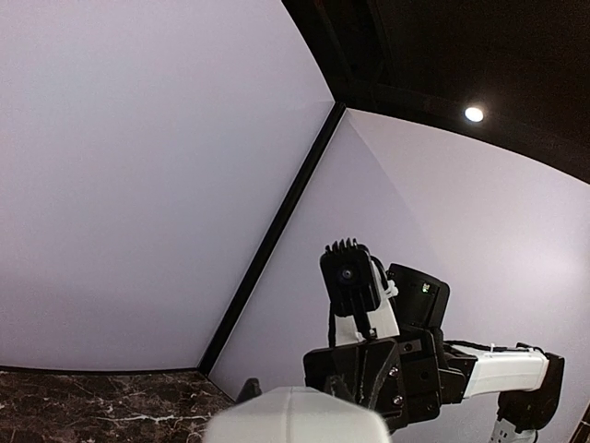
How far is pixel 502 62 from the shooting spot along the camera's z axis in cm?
168.2

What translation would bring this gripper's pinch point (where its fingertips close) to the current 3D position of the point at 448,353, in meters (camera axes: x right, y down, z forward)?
(0.175, 0.090, 0.205)

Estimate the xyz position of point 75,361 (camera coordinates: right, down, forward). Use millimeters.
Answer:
(-440, 287, 511)

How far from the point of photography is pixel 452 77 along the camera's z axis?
6.886ft

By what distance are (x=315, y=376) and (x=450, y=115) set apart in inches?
107.42

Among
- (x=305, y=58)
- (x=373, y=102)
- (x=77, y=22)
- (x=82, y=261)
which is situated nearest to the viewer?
(x=77, y=22)

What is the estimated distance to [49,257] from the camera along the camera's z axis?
426 mm

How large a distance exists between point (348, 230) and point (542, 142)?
2.27 m

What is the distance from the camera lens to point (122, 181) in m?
0.51

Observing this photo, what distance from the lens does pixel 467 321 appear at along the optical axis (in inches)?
25.26

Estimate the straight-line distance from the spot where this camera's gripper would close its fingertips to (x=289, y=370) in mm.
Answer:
790

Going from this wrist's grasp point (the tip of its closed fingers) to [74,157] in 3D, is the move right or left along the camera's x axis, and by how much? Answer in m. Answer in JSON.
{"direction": "left", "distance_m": 0.340}

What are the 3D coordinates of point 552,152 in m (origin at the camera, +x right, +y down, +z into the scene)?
(2.143, -0.566, 1.883)

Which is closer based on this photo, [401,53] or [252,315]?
[252,315]

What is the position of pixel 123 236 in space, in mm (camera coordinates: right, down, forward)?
(-309, 26, 546)

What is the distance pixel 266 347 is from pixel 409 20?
2320mm

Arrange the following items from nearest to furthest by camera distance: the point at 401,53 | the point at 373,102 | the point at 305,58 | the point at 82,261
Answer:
the point at 82,261 < the point at 305,58 < the point at 401,53 < the point at 373,102

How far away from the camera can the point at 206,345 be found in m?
0.88

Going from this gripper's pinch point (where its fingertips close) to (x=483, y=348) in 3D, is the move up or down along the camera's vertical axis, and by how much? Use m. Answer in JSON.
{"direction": "down", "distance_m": 0.110}

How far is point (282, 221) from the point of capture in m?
0.94

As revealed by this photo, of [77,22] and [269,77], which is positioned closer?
[77,22]

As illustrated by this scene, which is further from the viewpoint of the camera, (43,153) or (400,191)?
(400,191)

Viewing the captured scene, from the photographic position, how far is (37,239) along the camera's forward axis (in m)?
0.40

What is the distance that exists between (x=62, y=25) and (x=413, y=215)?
2.788 feet

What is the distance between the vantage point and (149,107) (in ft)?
1.63

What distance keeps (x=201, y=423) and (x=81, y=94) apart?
0.68 meters

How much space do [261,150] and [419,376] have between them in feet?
2.20
